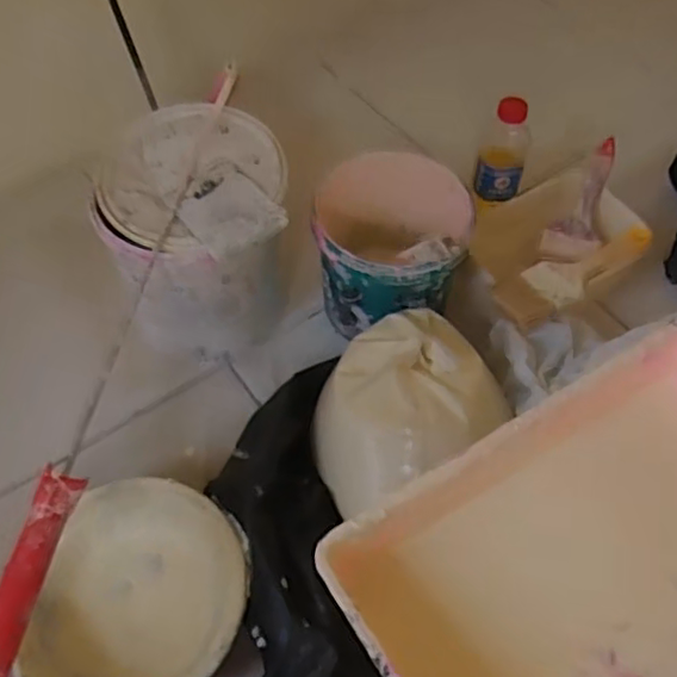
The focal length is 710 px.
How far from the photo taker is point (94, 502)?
0.656m

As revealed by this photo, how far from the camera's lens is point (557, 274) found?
747 mm

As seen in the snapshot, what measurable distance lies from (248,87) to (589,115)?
0.568 m

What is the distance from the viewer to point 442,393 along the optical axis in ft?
2.176

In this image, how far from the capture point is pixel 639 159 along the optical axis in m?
1.126

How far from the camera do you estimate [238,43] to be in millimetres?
1117

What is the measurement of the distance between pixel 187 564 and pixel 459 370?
324 mm

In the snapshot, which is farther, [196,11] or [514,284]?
[196,11]

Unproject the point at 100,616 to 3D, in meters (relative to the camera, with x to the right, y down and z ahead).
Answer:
(-0.220, 0.257, 0.659)

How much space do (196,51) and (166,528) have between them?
0.744 metres

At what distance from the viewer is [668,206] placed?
1.022m

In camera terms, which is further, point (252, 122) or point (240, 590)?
point (252, 122)

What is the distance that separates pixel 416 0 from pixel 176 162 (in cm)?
69.3

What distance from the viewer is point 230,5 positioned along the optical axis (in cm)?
108.3

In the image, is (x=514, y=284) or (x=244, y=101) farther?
(x=244, y=101)

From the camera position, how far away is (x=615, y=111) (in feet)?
3.884

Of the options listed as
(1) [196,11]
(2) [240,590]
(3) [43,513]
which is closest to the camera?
(3) [43,513]

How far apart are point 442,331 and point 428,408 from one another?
92 mm

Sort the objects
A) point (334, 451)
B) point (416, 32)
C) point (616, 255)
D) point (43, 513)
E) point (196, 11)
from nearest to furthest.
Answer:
1. point (43, 513)
2. point (334, 451)
3. point (616, 255)
4. point (196, 11)
5. point (416, 32)

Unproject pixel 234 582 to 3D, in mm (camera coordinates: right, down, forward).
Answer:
(-91, 213, 622)

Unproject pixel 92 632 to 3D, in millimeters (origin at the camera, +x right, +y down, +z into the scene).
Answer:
(-226, 269, 653)

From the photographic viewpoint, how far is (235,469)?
0.672 meters

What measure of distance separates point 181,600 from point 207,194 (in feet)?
1.282
